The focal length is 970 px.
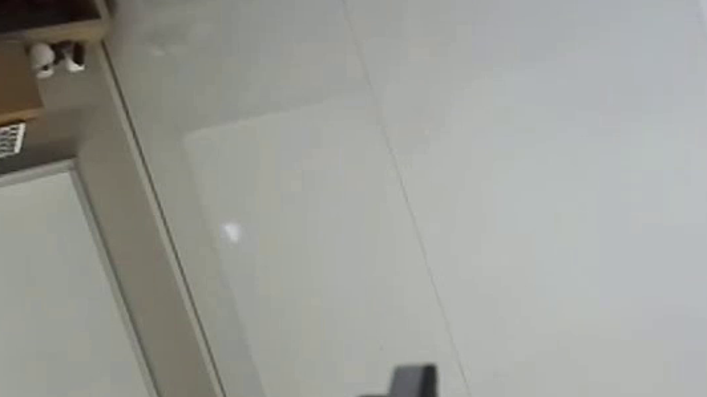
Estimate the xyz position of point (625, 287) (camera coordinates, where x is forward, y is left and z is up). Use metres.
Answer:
(0.980, -0.281, -0.091)

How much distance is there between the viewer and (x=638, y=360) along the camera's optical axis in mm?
992

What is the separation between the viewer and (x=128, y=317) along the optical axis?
7.605 ft

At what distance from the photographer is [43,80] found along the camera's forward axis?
223.1cm

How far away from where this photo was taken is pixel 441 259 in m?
1.315

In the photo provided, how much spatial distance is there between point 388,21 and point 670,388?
59.3 centimetres

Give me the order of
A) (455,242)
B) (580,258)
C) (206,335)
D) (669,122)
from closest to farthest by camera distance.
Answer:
(669,122) < (580,258) < (455,242) < (206,335)

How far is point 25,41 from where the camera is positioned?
6.801ft

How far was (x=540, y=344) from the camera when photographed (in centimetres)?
115.5

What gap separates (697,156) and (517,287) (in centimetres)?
36.7

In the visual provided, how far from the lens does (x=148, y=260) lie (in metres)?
2.347

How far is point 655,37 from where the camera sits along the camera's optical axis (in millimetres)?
861

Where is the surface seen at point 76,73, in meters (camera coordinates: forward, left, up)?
(2.294, 0.590, 0.266)

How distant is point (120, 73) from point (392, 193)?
1140 millimetres

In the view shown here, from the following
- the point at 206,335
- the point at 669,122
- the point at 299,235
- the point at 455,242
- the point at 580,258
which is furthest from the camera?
the point at 206,335

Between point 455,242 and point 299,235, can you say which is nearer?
point 455,242

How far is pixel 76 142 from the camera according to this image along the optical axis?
231.1 cm

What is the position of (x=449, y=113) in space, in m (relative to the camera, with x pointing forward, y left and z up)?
(1.199, -0.119, 0.103)

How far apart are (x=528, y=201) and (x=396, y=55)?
29.2 centimetres

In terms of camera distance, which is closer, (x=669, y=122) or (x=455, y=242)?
(x=669, y=122)

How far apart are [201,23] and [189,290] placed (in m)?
0.727

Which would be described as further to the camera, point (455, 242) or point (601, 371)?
point (455, 242)

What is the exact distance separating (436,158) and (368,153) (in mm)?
186
